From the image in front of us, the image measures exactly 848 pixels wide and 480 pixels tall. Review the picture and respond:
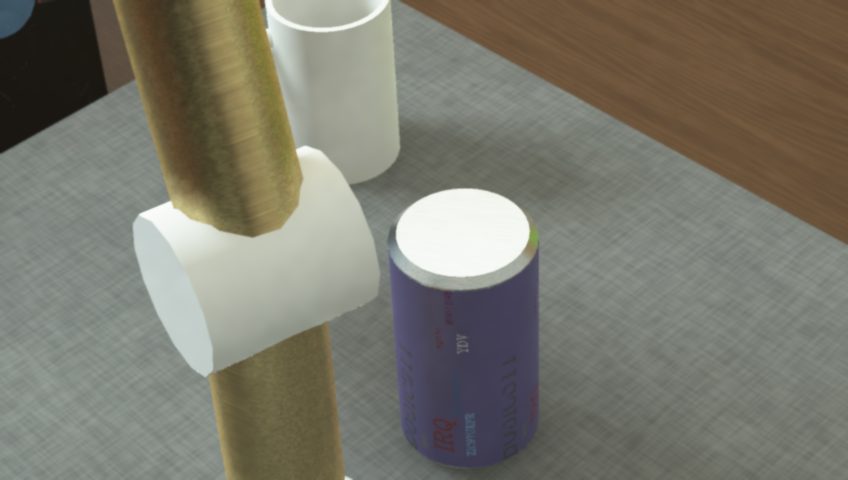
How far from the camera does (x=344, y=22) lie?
1.012m

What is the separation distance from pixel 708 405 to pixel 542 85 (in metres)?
0.270

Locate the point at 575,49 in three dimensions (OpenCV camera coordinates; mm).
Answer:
(203, -256, 2434)

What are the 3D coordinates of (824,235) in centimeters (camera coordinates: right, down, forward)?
(21.2, -0.2, 96.0)

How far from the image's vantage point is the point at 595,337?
0.910m

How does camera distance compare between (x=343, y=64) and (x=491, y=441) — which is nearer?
(x=491, y=441)

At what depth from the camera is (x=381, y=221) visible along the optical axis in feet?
3.228

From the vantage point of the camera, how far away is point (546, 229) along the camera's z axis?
3.193ft

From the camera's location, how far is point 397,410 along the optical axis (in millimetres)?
878

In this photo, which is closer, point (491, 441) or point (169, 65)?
point (169, 65)

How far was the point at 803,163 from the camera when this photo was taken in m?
2.234

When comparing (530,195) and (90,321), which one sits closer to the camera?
(90,321)

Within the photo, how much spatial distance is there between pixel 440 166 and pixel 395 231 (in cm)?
22.9

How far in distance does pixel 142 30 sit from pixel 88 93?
0.946 m

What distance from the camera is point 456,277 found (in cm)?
76.8

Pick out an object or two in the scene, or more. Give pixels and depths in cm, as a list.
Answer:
- mug (338,80): 96.1 cm

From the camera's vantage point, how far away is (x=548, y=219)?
97.9cm

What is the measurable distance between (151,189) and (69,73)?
0.528 metres
